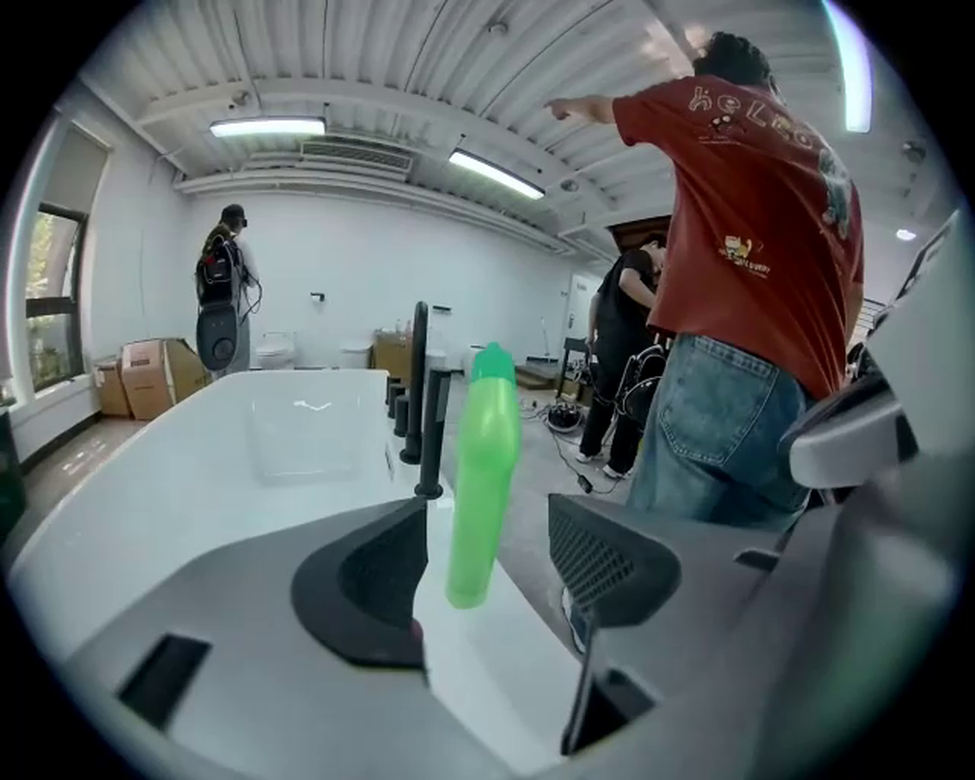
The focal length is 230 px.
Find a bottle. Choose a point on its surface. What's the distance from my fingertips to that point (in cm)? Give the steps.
Where the fingertips would meet: pixel (503, 493), depth ≈ 11.0 cm
Bottle: pixel (485, 474), depth ≈ 12.9 cm
Ahead = object depth - fingertip depth = 12.9 - 11.0 = 1.9 cm
Right of the fingertips ≈ -1.0 cm
Down from the fingertips ≈ -0.3 cm
Total distance = sqrt(ahead^2 + right^2 + down^2) = sqrt(1.9^2 + (-1.0)^2 + (-0.3)^2) = 2.2 cm
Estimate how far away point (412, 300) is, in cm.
298.3
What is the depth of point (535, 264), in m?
3.707
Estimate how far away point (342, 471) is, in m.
0.843
